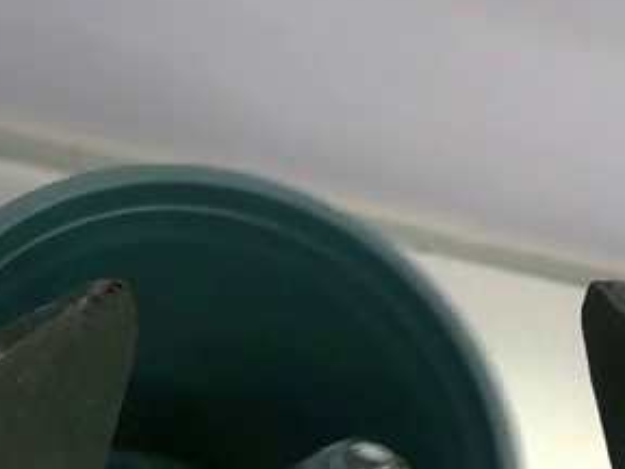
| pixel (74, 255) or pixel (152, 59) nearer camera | Pixel (74, 255). |
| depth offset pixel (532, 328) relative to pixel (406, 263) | 14 inches. |
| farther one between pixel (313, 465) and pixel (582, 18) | Pixel (582, 18). |
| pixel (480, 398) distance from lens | 13 inches. |
